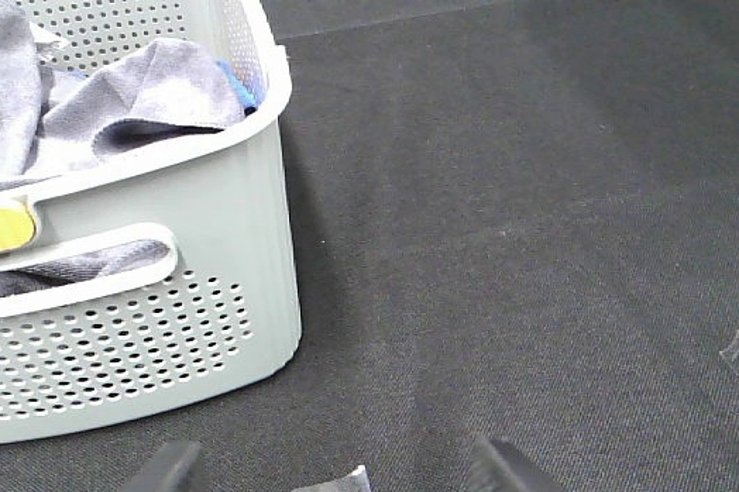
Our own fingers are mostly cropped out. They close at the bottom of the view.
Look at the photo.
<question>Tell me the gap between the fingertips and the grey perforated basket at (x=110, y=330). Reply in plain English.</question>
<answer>Straight-line range from the fingertips to the grey perforated basket at (x=110, y=330): 26.0 cm.</answer>
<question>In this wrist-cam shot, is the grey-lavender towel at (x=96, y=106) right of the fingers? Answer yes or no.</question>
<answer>no</answer>
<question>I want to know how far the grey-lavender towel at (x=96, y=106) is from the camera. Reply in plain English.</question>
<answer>The z-distance from the camera to the grey-lavender towel at (x=96, y=106) is 49.1 cm.</answer>
